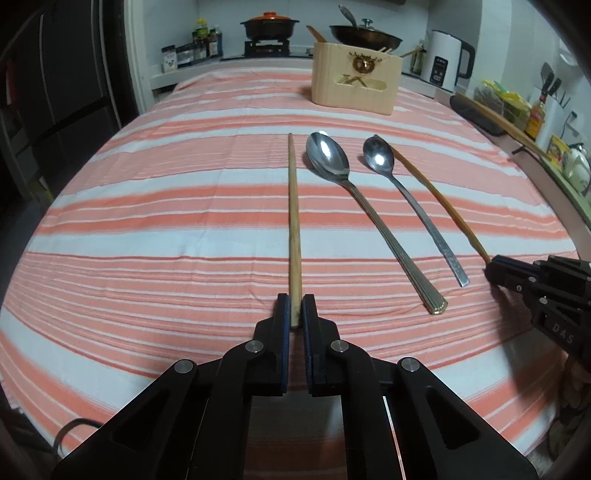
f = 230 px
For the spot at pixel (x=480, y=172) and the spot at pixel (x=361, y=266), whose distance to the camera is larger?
The spot at pixel (x=480, y=172).

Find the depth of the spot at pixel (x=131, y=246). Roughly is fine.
0.15 m.

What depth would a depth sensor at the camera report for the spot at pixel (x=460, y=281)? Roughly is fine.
0.14 m.

